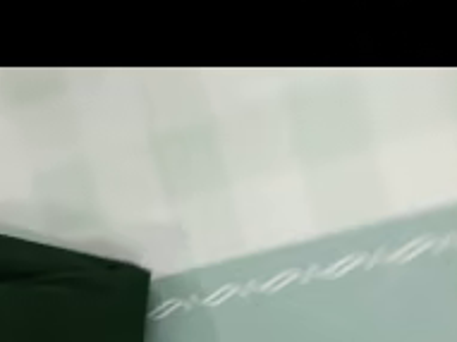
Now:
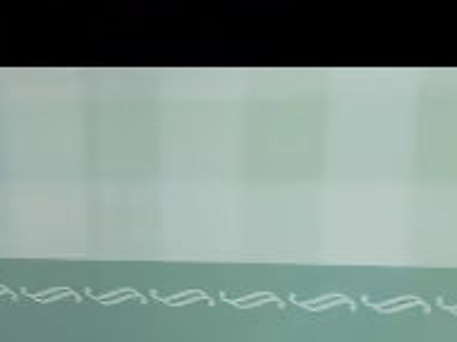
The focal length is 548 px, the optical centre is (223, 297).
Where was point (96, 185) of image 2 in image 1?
[193, 191]
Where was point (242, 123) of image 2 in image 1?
[312, 94]
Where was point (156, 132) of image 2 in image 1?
[236, 128]
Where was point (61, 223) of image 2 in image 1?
[169, 235]
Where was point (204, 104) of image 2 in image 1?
[273, 88]
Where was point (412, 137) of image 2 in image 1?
out of view
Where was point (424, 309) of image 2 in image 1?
out of view
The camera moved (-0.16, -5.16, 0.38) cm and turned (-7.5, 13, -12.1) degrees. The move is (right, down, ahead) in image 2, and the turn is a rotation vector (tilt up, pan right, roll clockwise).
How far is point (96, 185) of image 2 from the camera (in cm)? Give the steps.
Same point in image 1: (193, 191)
Lens distortion: small
With the camera's turn undone = (193, 191) rotated by (7.5, -13, 12.1) degrees = (95, 91)
Parallax in y = 91 - 185 = -94 px
Pixels from centre = 91 - 297 = -206 px
Depth = (focal length * move down - pixels from centre * move ahead) / parallax = (548 * (-5.16) - (-206) * 0.38) / (-94) = (-2827.68 - (-78.28)) / (-94) = -2749.4 / (-94) = 29.2 cm
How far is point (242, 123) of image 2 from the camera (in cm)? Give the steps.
Same point in image 1: (312, 94)
Lens distortion: small
With the camera's turn undone = (312, 94) rotated by (7.5, -13, 12.1) degrees = (239, 25)
Parallax in y = 25 - 123 = -98 px
Pixels from centre = 25 - 297 = -272 px
Depth = (focal length * move down - pixels from centre * move ahead) / parallax = (548 * (-5.16) - (-272) * 0.38) / (-98) = (-2827.68 - (-103.36)) / (-98) = -2724.32 / (-98) = 27.8 cm
